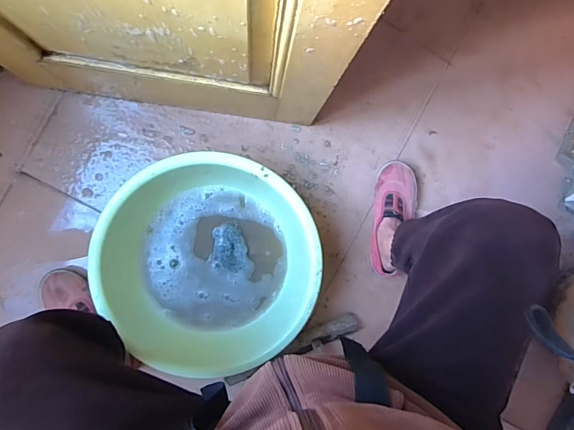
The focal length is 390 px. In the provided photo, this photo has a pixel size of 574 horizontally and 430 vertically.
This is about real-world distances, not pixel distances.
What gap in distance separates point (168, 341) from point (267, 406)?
16.48 inches

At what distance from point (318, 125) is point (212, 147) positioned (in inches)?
8.30

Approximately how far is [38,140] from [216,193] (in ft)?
1.09

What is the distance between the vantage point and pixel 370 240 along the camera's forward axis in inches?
31.29

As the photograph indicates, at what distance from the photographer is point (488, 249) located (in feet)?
1.23

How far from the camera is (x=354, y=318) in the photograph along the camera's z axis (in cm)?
78.1

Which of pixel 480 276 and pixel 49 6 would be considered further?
pixel 49 6

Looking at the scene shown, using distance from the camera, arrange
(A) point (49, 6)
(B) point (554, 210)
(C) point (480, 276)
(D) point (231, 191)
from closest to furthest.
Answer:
(C) point (480, 276) → (A) point (49, 6) → (D) point (231, 191) → (B) point (554, 210)

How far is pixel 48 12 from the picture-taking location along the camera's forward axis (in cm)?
44.4

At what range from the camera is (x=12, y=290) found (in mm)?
727

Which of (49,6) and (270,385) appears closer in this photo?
(270,385)

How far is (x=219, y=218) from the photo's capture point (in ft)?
2.47

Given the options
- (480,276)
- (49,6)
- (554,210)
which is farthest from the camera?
(554,210)

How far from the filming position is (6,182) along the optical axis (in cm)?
74.2

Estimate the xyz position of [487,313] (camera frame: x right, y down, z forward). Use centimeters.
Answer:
(20.3, 9.9, 38.2)

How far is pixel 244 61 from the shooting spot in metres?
0.50

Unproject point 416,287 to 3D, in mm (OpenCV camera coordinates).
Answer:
(157, 87, 462)

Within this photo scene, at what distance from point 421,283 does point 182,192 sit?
0.47m

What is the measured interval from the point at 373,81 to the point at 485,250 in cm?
51.2

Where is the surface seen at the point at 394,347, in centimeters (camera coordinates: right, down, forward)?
(12.3, 15.1, 43.5)

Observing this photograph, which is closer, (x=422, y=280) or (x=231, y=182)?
(x=422, y=280)

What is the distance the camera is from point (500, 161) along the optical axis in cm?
80.9

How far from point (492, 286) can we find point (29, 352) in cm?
42.3
